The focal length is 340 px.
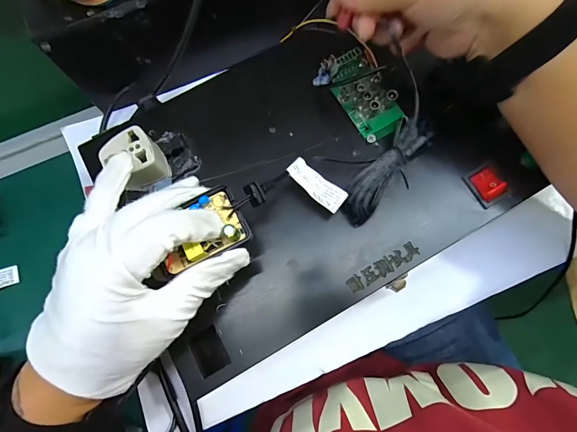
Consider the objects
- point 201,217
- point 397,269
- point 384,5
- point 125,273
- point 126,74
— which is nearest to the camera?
point 125,273

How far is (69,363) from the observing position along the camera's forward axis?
17.0 centimetres

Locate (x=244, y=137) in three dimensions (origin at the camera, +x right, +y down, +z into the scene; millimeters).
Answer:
(-38, -67, 287)

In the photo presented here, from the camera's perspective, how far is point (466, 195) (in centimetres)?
26.4

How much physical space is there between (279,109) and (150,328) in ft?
0.65

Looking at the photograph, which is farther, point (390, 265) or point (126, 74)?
point (126, 74)

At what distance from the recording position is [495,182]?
0.26 metres

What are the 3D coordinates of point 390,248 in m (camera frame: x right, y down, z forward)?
(0.078, 0.025, 0.256)

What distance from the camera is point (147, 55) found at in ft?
1.03

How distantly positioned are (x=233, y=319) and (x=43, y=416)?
11.7cm

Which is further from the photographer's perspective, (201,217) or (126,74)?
(126,74)

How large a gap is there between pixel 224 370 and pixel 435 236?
0.601 feet

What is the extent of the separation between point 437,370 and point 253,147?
0.24 m

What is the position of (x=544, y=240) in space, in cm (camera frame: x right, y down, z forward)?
(23.0, 2.2, 30.5)

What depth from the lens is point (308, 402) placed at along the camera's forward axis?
0.887 ft

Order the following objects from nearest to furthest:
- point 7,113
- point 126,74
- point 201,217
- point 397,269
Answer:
point 201,217 → point 397,269 → point 126,74 → point 7,113

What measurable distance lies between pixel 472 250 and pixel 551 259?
65 millimetres

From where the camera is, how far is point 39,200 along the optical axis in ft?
1.12

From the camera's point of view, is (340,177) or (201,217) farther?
(340,177)

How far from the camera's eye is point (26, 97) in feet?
2.98

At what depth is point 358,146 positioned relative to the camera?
0.28m

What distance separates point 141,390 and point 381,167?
268mm

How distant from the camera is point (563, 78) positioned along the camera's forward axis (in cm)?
22.4
